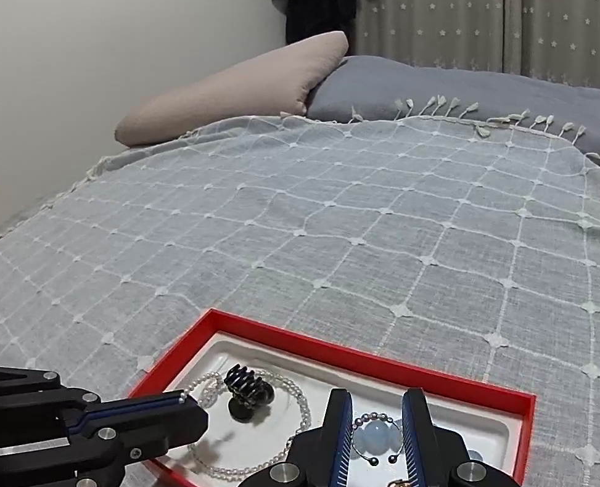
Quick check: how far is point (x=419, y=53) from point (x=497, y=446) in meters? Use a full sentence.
The distance separating point (x=419, y=53) and point (x=497, y=446) is roughly 2.396 m.
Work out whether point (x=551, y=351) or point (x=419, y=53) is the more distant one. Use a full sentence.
Between point (x=551, y=351) and point (x=419, y=53), the one lying at greater depth is point (x=419, y=53).
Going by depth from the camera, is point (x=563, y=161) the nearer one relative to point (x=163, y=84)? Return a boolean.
True
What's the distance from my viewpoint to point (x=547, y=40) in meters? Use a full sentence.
Relative to the camera, point (x=547, y=40) sits at a depth of 1.569 m.
